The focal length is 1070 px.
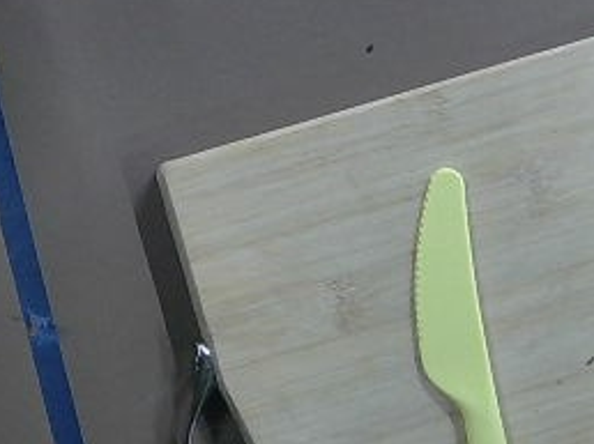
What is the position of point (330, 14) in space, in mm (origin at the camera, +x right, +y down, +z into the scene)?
(12, -73, 384)

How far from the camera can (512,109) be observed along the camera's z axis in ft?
1.26

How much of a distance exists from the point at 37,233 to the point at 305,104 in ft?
0.34

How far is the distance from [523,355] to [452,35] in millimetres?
115

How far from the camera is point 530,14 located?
39.8cm

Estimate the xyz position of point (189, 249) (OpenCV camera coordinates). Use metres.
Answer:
(-0.036, 0.009, 0.363)

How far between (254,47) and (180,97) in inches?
1.25

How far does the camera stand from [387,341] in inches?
14.81

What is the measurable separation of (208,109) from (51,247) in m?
0.07

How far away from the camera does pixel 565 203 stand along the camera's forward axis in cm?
38.8

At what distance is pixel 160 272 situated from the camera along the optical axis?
372mm

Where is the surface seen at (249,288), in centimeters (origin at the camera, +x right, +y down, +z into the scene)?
(-1.6, 2.3, 36.7)

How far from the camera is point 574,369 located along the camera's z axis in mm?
390

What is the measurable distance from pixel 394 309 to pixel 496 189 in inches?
2.13

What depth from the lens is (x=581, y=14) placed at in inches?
15.84

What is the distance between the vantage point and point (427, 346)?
0.38 metres

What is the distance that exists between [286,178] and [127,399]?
9.4 centimetres

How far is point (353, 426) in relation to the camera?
375 mm
